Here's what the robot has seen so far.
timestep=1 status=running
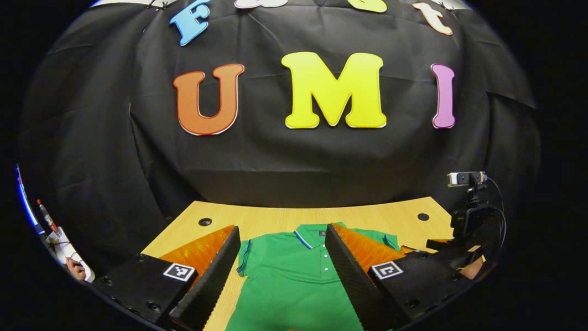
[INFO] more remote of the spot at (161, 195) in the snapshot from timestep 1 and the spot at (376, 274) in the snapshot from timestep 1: The spot at (161, 195) in the snapshot from timestep 1
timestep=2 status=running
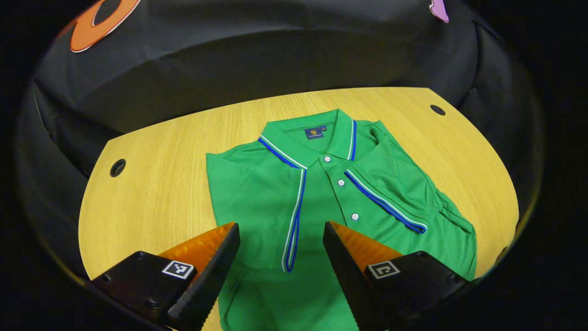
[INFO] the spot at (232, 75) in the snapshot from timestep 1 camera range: 53.1 cm
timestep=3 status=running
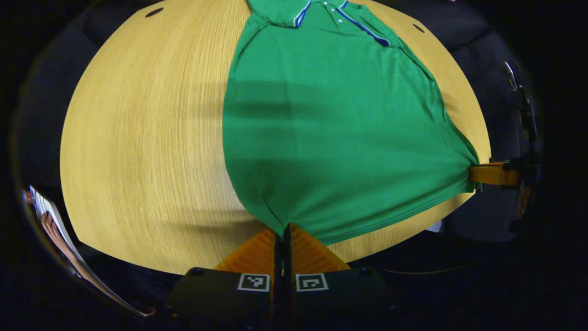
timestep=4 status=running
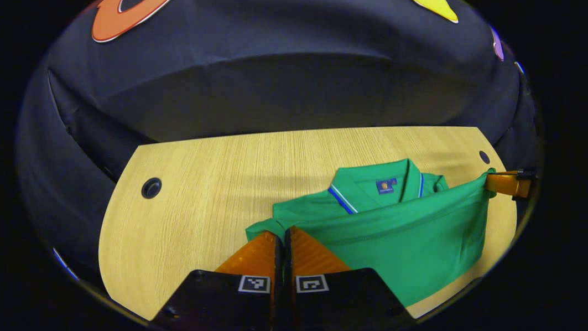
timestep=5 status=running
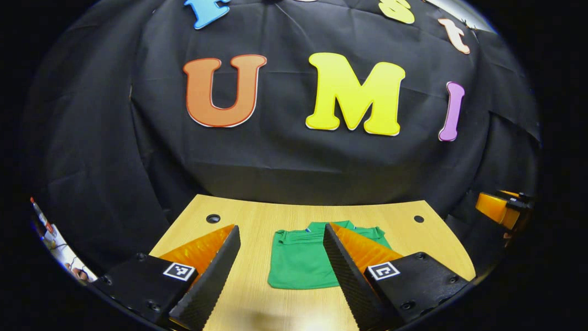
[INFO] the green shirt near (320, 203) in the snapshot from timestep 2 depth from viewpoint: 20.7 cm
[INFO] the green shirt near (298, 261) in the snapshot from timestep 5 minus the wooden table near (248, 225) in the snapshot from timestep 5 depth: -13.6 cm
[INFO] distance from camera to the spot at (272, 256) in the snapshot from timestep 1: 42.0 cm
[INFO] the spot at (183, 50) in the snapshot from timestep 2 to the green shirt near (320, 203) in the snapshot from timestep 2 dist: 37.7 cm
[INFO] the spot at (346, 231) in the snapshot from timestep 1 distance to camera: 13.2 cm
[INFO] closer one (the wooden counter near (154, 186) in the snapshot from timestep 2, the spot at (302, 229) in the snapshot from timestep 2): The spot at (302, 229) in the snapshot from timestep 2
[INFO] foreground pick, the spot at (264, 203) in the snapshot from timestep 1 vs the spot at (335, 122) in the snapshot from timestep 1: The spot at (335, 122) in the snapshot from timestep 1
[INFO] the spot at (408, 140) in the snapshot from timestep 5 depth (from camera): 57.8 cm
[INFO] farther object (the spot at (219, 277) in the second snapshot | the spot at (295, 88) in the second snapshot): The spot at (295, 88) in the second snapshot
